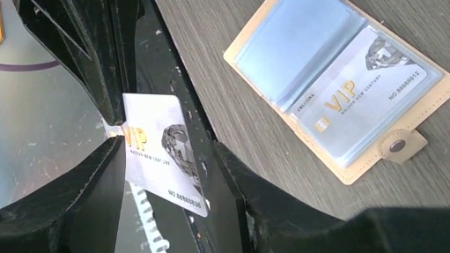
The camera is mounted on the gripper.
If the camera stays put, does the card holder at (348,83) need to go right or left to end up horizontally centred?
Left.
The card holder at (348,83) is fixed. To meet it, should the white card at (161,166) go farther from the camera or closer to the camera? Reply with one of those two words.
Farther.
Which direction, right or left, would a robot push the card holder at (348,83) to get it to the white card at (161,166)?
Left.
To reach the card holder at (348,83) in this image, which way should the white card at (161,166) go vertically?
Up.
